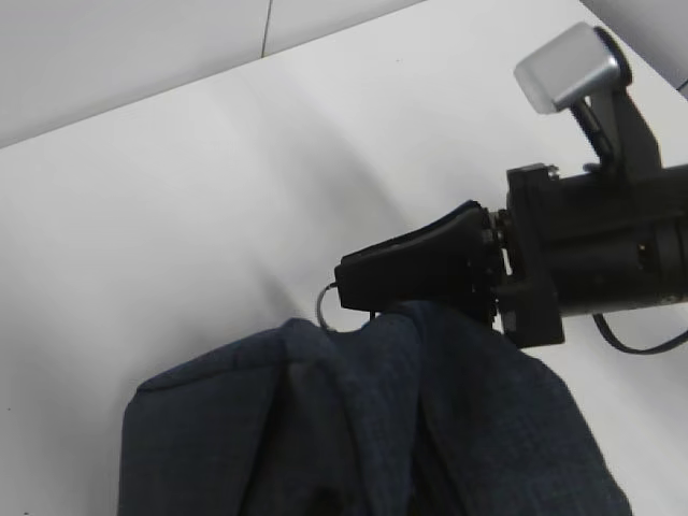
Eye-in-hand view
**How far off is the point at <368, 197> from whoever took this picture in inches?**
18.5 inches.

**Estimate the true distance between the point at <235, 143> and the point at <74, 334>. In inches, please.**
7.6 inches.

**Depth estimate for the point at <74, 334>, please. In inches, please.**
14.2 inches.

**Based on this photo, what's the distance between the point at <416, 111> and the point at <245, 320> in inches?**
10.5 inches.

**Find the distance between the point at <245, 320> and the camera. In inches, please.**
15.6 inches.

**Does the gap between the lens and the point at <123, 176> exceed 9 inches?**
Yes.

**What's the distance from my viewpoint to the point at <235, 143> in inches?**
17.7 inches.

